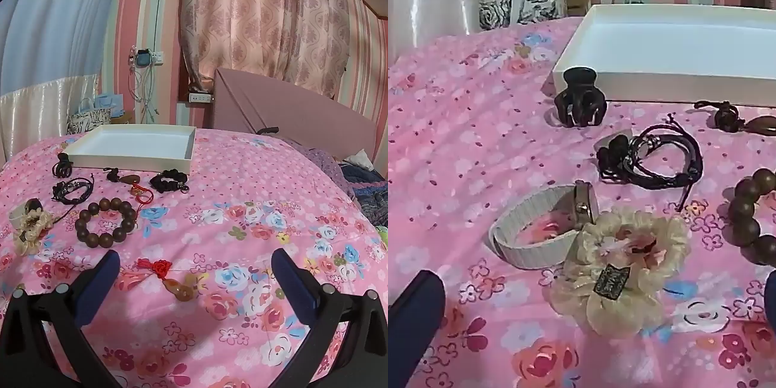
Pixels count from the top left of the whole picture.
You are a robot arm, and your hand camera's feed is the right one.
How far apart, point to point, are the spot at pixel (501, 36) and the cream flower scrunchie at pixel (622, 267)? Use a full sentence.
A straight line from the spot at pixel (501, 36) to the cream flower scrunchie at pixel (622, 267) would be 18.9 in long.
How far apart, point to point, are the spot at pixel (628, 368) and the spot at pixel (470, 68)? Use a full sentence.
A straight line from the spot at pixel (628, 368) to the spot at pixel (470, 68) would be 16.7 in long.
How far apart, point to point, are the spot at pixel (514, 279) and the spot at pixel (582, 117)? Use a full sentence.
A straight line from the spot at pixel (514, 279) to the spot at pixel (582, 117) would be 6.9 in long.
How far apart, point to point, are the spot at pixel (693, 195) and the spot at pixel (410, 30)? Use a full sentence.
A straight line from the spot at pixel (693, 195) to the spot at pixel (410, 30) would be 24.0 in long.
Does the spot at pixel (582, 117) or the cream flower scrunchie at pixel (622, 267) sit farther from the camera? Use a full sentence.
When the spot at pixel (582, 117) and the cream flower scrunchie at pixel (622, 267) are compared by camera distance, the farther is the spot at pixel (582, 117).
Does the spot at pixel (628, 368) sit beyond the 5 in mark from the camera?
Yes.
